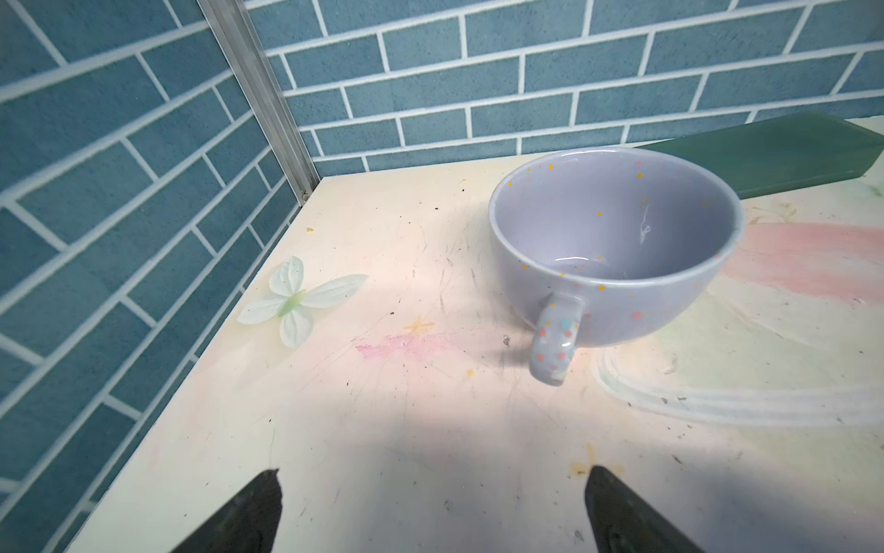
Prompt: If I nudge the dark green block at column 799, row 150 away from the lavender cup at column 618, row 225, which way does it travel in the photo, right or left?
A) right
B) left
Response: A

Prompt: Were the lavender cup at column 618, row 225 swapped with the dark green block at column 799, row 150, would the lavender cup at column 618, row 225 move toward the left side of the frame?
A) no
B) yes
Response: A

